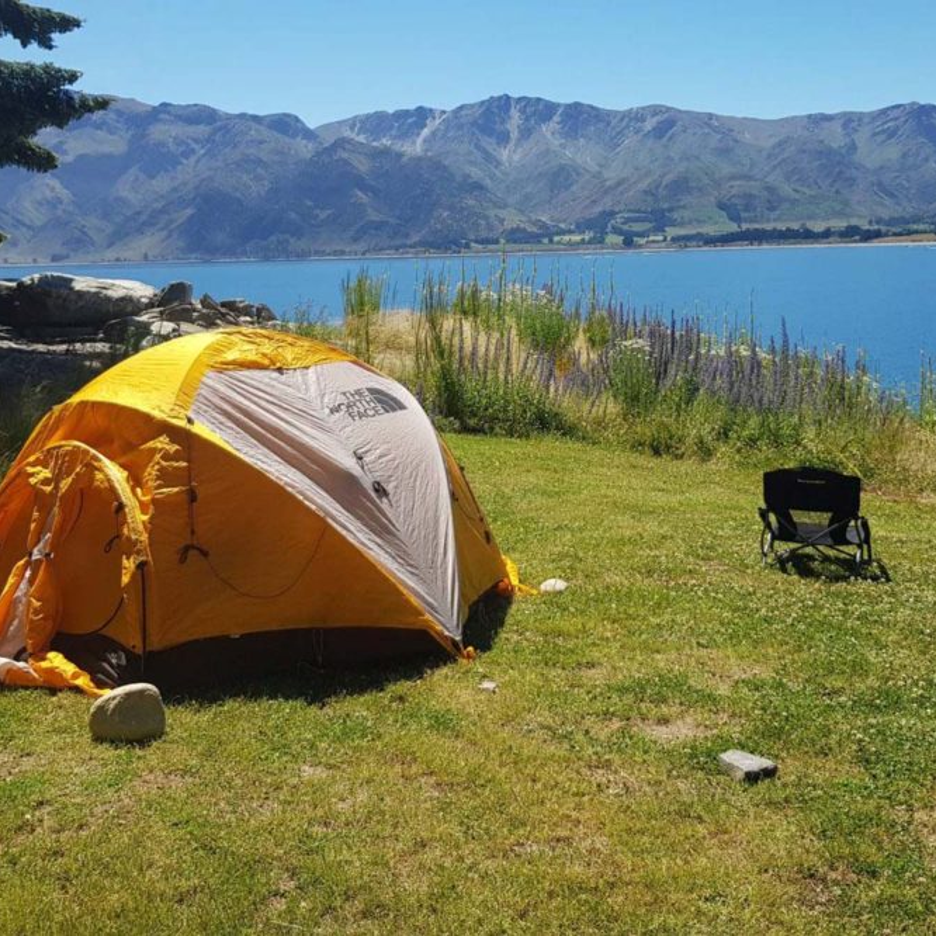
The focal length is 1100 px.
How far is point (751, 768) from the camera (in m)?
5.602
